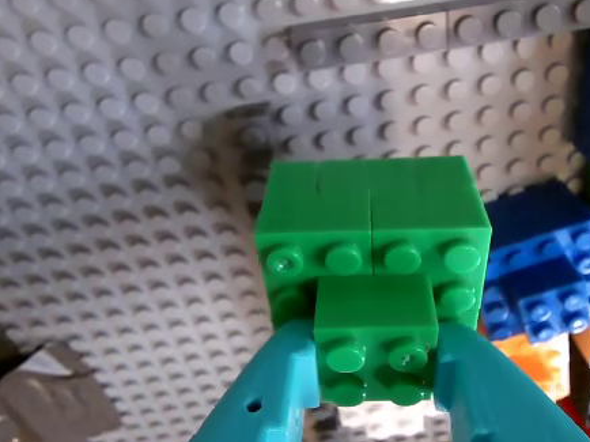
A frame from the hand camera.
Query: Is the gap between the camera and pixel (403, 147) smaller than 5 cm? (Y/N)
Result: N
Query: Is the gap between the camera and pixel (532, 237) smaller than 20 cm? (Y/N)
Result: Y
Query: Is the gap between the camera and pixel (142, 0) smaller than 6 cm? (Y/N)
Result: N
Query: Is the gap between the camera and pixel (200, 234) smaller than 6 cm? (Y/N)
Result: N
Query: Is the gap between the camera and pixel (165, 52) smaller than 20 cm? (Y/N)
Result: Y
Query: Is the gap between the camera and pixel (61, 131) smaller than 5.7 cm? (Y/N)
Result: N
